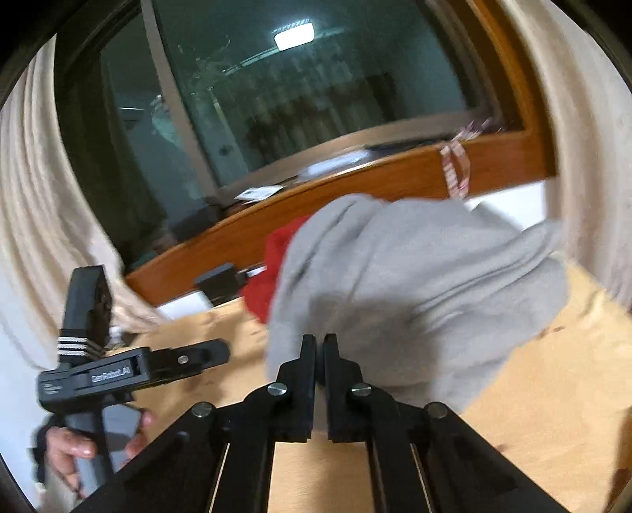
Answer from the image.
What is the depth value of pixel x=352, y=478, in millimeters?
137

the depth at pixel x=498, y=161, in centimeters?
34.1

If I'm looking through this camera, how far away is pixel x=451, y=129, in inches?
14.7

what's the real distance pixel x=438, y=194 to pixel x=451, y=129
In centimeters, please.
16.0

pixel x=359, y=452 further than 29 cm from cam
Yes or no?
no

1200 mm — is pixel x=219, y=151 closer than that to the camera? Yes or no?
yes

